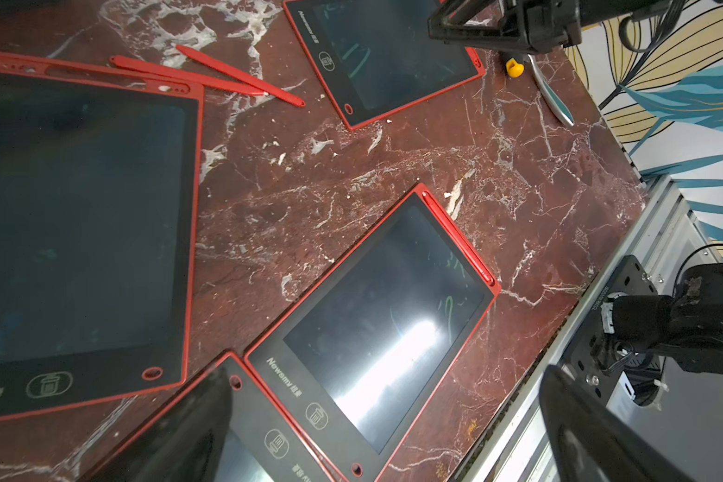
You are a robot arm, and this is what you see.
Using the camera on the wrist, should the hand be nudged up or down to point right at the writing tablet near column 72, row 154? Format: JSON
Answer:
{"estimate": "up"}
Using the camera on the wrist, should the hand be nudged up or down to point right at the stylus near column 192, row 54? Format: JSON
Answer:
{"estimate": "up"}
Robot self-check: advance 20 centimeters in gripper direction; still short of the writing tablet near column 72, row 154? Format: JSON
Answer:
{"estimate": false}
Would you say the stylus near column 192, row 54 is left or right of the gripper? Format: JSON
Answer:
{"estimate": "left"}
To grab the writing tablet near column 72, row 154, do I steer left or right? Format: JSON
Answer:
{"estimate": "left"}
What is the depth value of the stylus near column 192, row 54 in centimetres? A rough figure will do. Format: JSON
Answer:
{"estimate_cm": 27}
